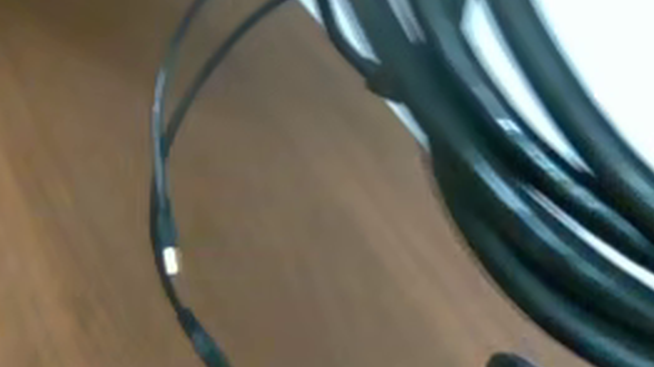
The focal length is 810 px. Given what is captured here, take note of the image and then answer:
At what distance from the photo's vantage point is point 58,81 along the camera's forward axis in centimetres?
69.0

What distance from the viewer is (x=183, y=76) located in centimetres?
77.4

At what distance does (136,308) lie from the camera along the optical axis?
0.562 m

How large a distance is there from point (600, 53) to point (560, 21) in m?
0.047

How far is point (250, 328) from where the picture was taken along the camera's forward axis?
0.597 meters

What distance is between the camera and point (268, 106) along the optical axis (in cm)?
80.2

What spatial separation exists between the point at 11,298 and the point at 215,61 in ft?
1.141

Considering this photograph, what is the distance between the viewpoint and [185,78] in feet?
2.530

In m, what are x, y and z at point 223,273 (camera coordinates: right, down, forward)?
(-0.081, 0.067, 0.621)

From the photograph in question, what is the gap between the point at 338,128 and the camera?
0.824 m

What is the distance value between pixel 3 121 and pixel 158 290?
19.4 cm

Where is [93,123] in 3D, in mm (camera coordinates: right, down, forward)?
(-201, -51, 674)

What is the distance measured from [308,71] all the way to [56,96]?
298 millimetres

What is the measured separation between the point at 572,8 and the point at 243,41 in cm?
32.8

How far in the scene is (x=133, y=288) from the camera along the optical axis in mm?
573

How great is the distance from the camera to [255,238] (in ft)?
2.178

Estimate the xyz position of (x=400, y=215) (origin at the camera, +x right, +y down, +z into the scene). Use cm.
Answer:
(6.3, 2.8, 76.7)
